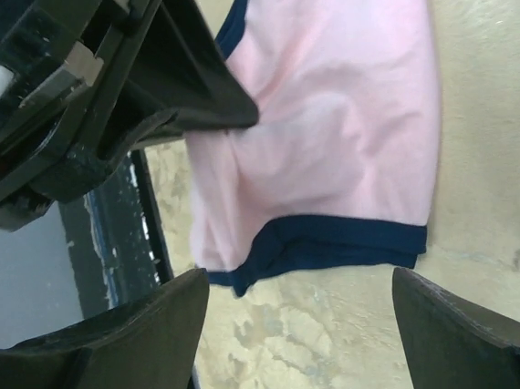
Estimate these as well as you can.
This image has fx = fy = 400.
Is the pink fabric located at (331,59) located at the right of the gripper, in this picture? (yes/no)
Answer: Yes.
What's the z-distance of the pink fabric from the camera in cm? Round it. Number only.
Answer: 23
